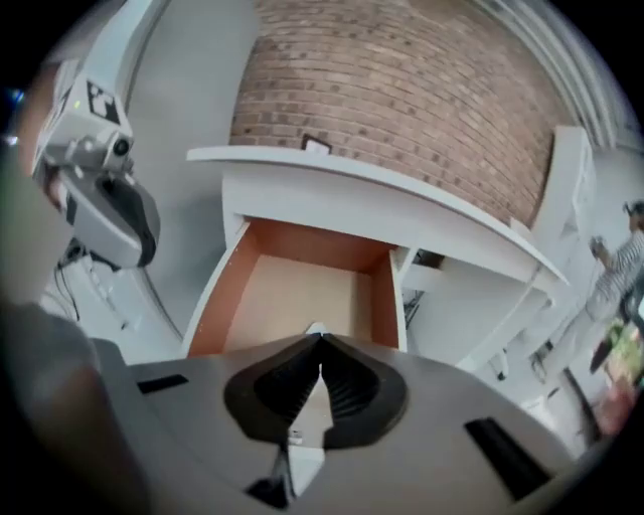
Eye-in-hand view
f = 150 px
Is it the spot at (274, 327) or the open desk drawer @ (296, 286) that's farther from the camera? I think the open desk drawer @ (296, 286).
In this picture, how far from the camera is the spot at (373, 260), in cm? Looks like 31.5 centimetres.
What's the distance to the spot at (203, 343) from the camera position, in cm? Around 17.6 centimetres.
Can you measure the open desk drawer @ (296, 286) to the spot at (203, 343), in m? Just about 0.203 metres.
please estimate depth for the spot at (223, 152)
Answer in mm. Depth: 125 millimetres.
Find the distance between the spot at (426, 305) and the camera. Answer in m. That's 0.757 metres.
